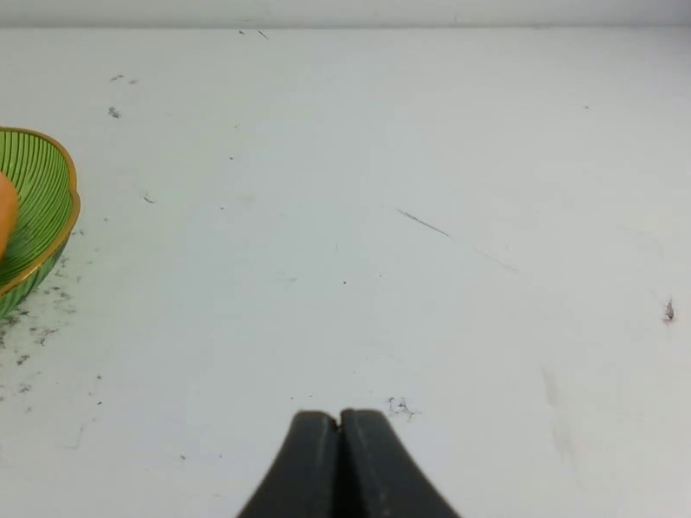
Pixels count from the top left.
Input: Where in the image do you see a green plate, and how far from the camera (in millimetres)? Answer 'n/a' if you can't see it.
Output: <28, 157>, 433 mm
